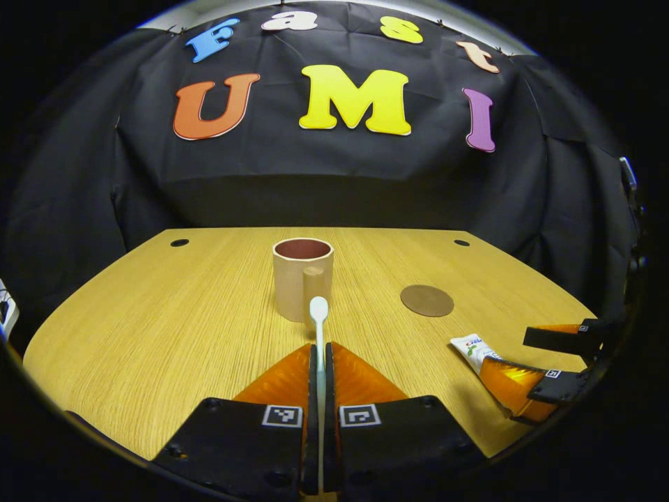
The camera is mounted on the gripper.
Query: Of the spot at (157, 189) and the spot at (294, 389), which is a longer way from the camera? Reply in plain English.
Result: Probably the spot at (157, 189).
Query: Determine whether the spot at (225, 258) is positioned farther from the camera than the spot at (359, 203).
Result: no
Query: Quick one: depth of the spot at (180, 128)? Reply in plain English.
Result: That's 47.8 centimeters.
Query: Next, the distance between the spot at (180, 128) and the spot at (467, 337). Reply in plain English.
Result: I get 90.5 centimeters.
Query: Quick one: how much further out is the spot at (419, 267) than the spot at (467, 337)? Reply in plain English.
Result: by 21.2 centimeters
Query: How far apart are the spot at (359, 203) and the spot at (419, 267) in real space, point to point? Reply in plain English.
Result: I'd say 29.8 centimeters.
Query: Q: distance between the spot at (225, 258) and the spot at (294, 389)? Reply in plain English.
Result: Best guess: 39.9 centimeters.
